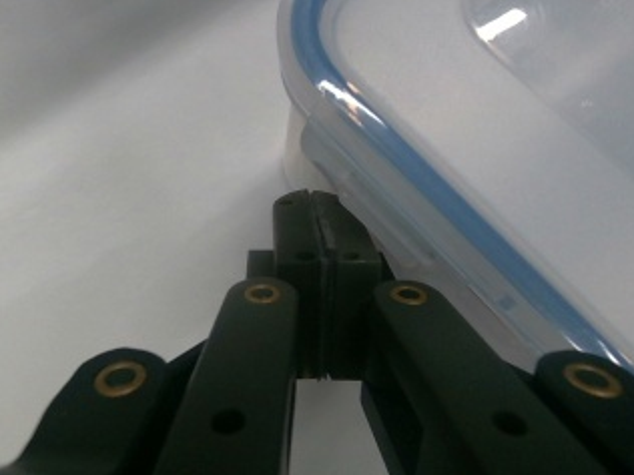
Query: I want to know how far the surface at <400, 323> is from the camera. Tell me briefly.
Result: 2.8 inches.
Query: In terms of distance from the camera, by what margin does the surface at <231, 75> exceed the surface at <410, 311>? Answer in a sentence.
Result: The gap is 2.4 inches.
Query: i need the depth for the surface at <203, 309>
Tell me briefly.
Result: About 4.7 inches from the camera.
